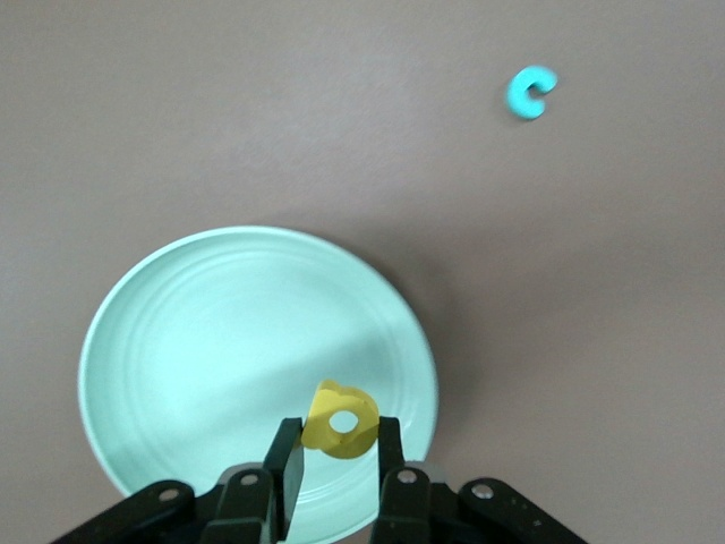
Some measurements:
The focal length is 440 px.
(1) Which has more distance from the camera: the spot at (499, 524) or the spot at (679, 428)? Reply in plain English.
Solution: Between the spot at (499, 524) and the spot at (679, 428), the one that lies farther from the camera is the spot at (679, 428).
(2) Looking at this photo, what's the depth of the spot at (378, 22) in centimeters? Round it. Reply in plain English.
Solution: The estimated depth of the spot at (378, 22) from the camera is 23 cm.
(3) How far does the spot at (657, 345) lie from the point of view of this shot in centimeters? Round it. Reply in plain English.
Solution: Measured from the camera, the spot at (657, 345) is 27 cm away.
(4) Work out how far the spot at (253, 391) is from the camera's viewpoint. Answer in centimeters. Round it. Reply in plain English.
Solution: The scene depth at the spot at (253, 391) is 26 cm.
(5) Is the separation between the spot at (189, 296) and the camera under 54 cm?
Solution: Yes
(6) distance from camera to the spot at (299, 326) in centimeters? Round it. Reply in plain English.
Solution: The z-distance from the camera to the spot at (299, 326) is 26 cm.
